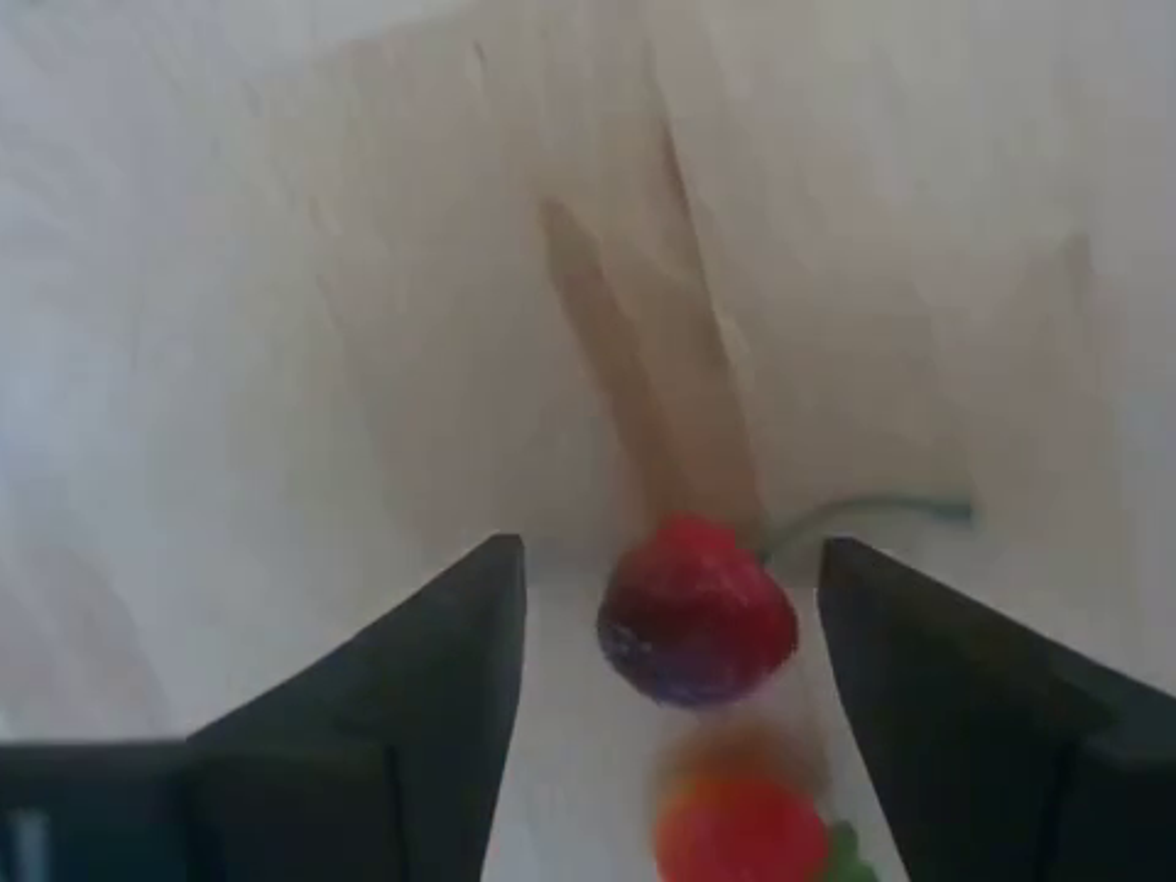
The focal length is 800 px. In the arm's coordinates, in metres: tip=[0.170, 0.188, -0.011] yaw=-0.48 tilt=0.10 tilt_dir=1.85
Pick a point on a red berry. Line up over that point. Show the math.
Red berry: at (692, 616)
Going straight down, the gripper lands at: (691, 574)
Error right in the image ≈ -0.001 m
Error up in the image ≈ 0.000 m
Image right, in the arm's axes = (cos(yaw), sin(yaw)) = (cos(-0.48), sin(-0.48)) = (0.887, -0.462)
Image up, in the arm's axes = (-sin(yaw), cos(yaw)) = (0.462, 0.887)
Move = error right · image right + error up · image up = -0.001 · (0.887, -0.462) + 0.000 · (0.462, 0.887) = (-0.001, 0.000) m
New position = tip + move = (0.170, 0.188) + (-0.001, 0.000) = (0.169, 0.188) m
Length of the move = √((-0.001)² + 0.000²) = 0.001 m
Lined up to begin with (within 0.02 m)? 0.001 < 0.02, so yes
